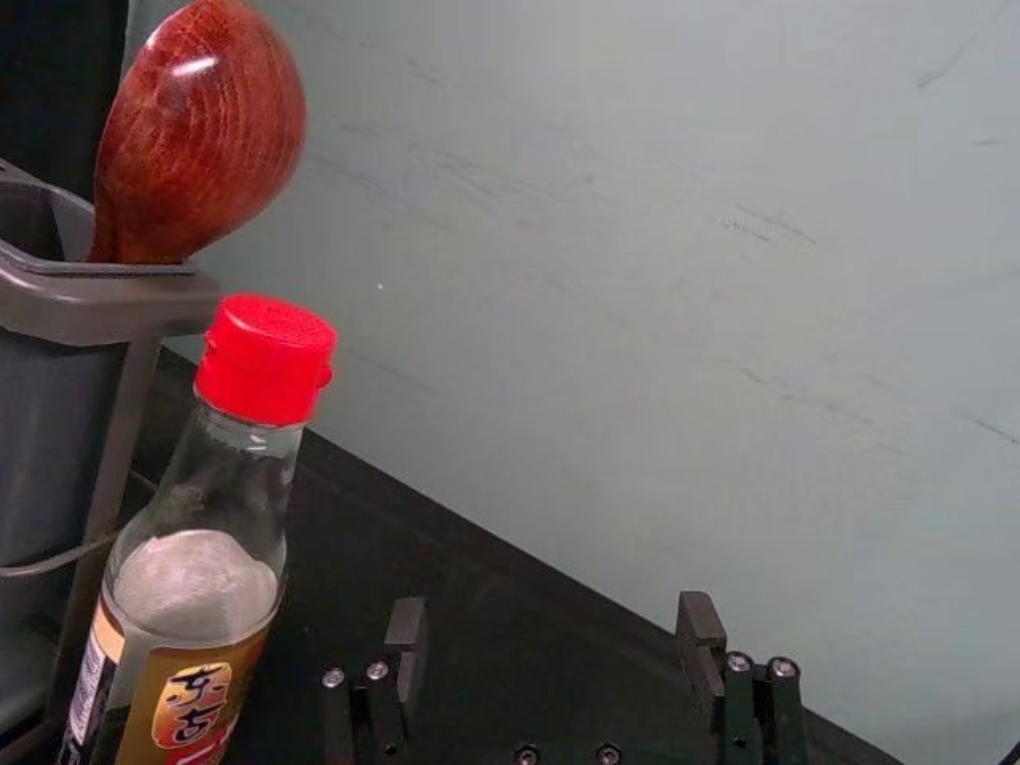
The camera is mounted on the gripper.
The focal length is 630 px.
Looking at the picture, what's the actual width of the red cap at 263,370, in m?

0.030

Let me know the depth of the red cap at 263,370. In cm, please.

14.7

